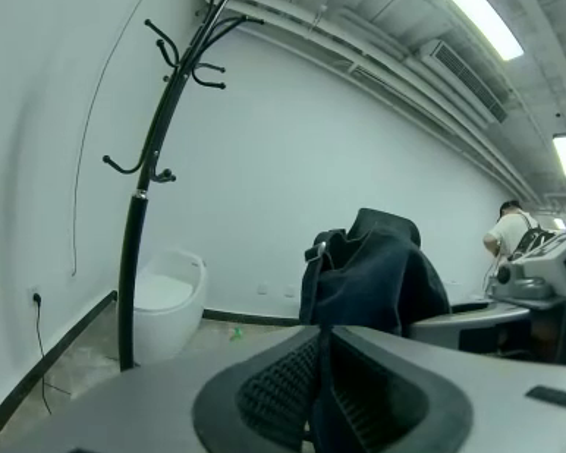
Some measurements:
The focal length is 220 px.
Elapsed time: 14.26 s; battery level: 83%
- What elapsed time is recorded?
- The recorded elapsed time is 14.26 s.
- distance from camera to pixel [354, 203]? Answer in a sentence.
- The distance between the lens and pixel [354, 203] is 2.09 m.
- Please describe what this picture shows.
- The picture shows a tilted, wide-angle view of a white-walled room with a black coat stand, a white rounded seat, a dark fabric item in the centre, exposed ceiling pipes and a person in a light-coloured top on the right.
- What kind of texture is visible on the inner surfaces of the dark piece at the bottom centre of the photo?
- The inner surfaces have a fine, repeating textured pattern.
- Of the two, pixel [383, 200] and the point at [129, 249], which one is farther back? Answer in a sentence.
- When pixel [383, 200] and the point at [129, 249] are compared by camera distance, the farther is pixel [383, 200].
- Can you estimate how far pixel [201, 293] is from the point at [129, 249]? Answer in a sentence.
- The point at [129, 249] and pixel [201, 293] are 0.91 m apart.
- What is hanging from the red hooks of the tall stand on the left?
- The hooks are black, and nothing hangs from them.
